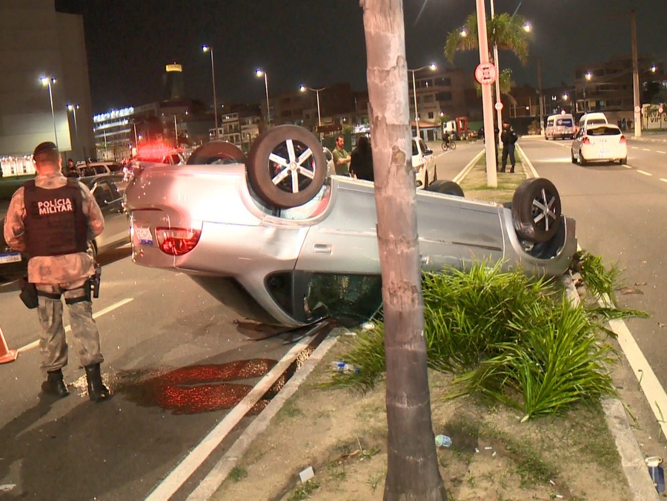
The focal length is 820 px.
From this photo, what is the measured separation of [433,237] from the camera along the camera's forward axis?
24.3 feet

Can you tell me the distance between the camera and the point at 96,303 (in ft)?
34.3

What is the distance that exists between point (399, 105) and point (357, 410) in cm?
251

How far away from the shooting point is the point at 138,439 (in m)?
5.57

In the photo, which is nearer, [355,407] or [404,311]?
[404,311]

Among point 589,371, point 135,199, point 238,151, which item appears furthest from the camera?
point 238,151

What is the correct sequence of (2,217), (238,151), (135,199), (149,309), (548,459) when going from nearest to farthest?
(548,459)
(135,199)
(238,151)
(149,309)
(2,217)

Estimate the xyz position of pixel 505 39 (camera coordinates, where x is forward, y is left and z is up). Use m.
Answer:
(47.29, -10.00, 12.22)

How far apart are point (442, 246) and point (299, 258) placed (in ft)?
4.77

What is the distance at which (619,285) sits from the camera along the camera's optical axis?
359 inches

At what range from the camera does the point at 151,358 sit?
761cm

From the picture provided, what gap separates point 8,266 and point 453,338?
8.22 metres

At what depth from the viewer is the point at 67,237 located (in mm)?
6316

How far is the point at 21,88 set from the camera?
76.2 metres

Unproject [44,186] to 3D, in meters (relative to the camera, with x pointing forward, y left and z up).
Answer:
(6.36, 2.22, 0.49)

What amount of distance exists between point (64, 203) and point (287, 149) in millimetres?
1756

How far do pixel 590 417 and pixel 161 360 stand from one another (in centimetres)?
400

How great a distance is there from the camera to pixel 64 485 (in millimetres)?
4887

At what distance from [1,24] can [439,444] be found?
81035 millimetres

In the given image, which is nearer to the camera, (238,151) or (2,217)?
(238,151)

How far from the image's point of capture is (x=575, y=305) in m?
7.23

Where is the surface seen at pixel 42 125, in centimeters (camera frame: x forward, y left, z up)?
(7642, 2693, 1160)

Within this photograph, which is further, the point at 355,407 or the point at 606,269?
the point at 606,269
